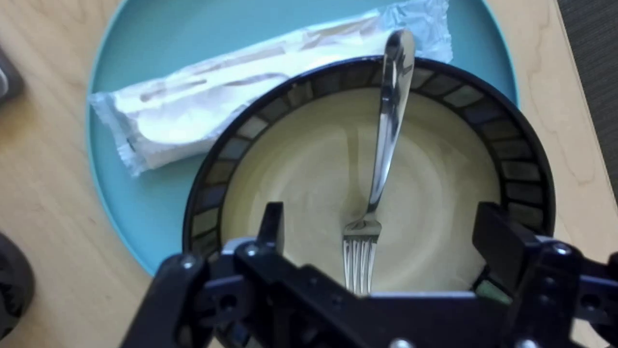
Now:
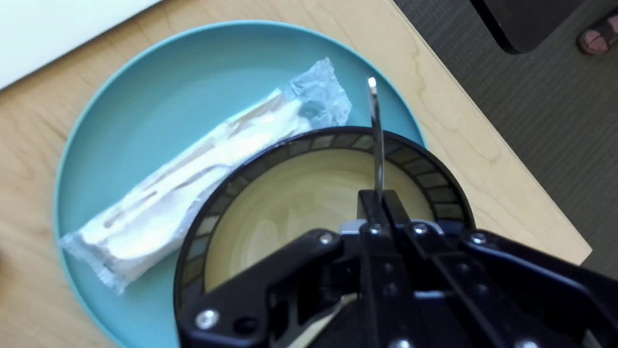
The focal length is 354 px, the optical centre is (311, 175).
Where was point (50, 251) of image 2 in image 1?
[77, 107]
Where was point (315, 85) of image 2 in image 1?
[420, 18]
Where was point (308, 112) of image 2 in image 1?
hidden
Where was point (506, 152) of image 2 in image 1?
[600, 178]
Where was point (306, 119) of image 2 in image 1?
hidden
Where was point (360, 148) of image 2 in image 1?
[451, 105]
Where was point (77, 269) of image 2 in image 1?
[98, 135]
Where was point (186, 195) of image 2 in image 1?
[236, 95]
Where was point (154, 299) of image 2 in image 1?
[166, 198]
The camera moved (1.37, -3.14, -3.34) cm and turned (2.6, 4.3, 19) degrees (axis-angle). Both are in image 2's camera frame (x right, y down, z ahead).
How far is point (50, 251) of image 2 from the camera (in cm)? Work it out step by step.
Same point in image 1: (77, 107)
Lens distortion: small
Without the rotation = (77, 107) rotated by (-2.6, -4.3, -19) degrees = (30, 208)
Shift in y = 208 − 251 = -43 px
Pixels from centre = 208 − 175 = 33 px
Depth = (focal length × move down − pixels from centre × move ahead) / shift = (354 × (-3.14) − 33 × (-3.34)) / (-43) = (-1111.56 − (-110.22)) / (-43) = -1001.34 / (-43) = 23.3 cm
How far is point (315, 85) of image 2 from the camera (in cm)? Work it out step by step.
Same point in image 1: (420, 18)
Lens distortion: small
Without the rotation = (420, 18) rotated by (-2.6, -4.3, -19) degrees = (338, 17)
Shift in y = 17 − 85 = -68 px
Pixels from centre = 17 − 175 = -158 px
Depth = (focal length × move down − pixels from centre × move ahead) / shift = (354 × (-3.14) − (-158) × (-3.34)) / (-68) = (-1111.56 − 527.72) / (-68) = -1639.28 / (-68) = 24.1 cm
